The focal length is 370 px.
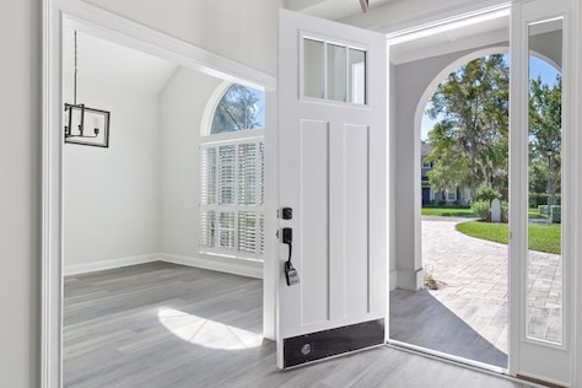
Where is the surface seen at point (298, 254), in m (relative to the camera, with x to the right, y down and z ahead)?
(0.06, 0.42, 2.59)

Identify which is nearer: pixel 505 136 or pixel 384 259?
pixel 384 259

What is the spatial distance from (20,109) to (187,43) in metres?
1.04

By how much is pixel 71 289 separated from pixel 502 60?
28.1 ft

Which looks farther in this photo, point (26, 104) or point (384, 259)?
point (384, 259)

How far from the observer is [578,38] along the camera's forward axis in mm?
2021

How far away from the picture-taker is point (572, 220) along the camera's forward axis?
2.08 metres

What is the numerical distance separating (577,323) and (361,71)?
7.07 ft

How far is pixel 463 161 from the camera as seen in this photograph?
874 cm

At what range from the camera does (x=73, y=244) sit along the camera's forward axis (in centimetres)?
567

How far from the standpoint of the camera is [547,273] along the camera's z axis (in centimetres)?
221

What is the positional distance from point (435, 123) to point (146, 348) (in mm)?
7949

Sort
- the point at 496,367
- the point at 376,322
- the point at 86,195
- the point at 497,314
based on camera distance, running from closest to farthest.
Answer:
the point at 496,367 < the point at 376,322 < the point at 497,314 < the point at 86,195

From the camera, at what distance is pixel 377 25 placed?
2.92m

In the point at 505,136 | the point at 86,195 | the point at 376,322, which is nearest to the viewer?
the point at 376,322

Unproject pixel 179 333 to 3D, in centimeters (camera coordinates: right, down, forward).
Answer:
(-94, 119, 332)

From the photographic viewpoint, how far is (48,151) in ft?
5.93

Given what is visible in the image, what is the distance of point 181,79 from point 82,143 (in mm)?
1939

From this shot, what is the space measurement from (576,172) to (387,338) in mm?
1781

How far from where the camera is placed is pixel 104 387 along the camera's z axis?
2456 mm

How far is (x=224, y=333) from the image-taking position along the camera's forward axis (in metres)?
3.27

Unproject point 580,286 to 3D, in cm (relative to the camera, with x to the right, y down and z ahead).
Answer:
(167, 53, 206)

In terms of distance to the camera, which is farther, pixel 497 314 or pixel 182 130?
pixel 182 130
